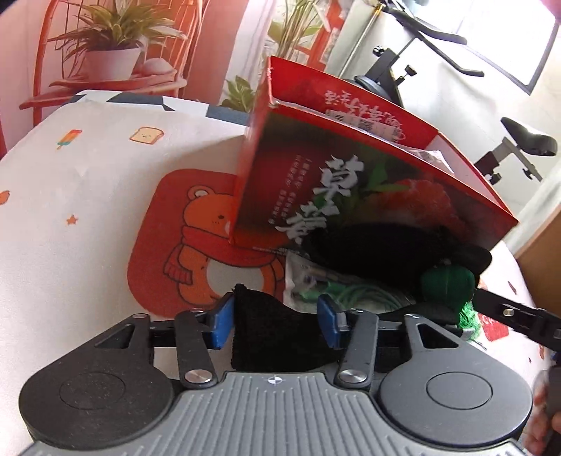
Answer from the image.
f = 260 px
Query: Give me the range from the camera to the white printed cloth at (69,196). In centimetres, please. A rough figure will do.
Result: 19 cm
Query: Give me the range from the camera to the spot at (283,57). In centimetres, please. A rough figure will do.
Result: 66 cm
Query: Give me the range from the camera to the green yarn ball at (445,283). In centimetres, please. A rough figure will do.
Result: 20 cm
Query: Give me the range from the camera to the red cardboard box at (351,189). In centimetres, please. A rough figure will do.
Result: 17 cm
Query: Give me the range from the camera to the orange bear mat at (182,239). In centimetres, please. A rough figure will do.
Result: 21 cm
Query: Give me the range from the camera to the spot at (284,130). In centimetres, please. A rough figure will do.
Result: 14 cm
